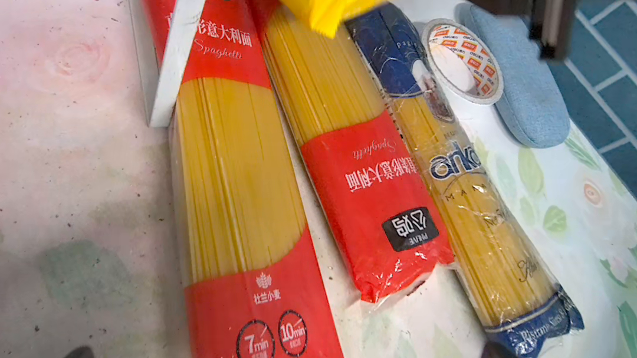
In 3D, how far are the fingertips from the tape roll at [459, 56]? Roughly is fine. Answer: about 37cm
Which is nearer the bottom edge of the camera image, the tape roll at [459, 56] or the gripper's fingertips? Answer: the gripper's fingertips
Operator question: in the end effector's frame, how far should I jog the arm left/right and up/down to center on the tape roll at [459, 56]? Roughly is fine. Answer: right: 18cm, down: 4cm
